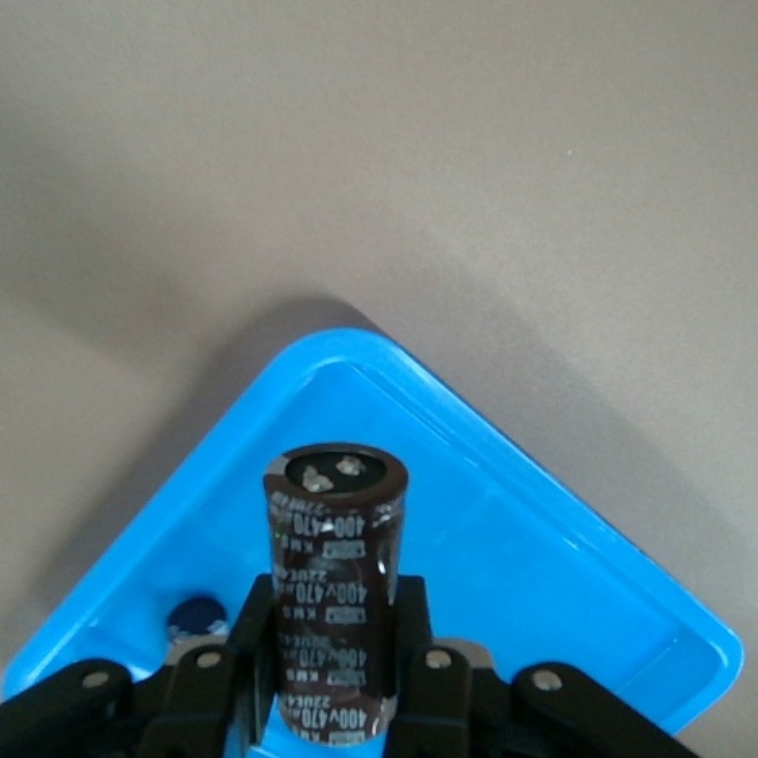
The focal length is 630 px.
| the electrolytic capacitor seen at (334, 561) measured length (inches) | 2.6 |
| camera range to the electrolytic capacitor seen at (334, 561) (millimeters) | 120 |
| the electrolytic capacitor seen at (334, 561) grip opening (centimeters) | 2.5 |
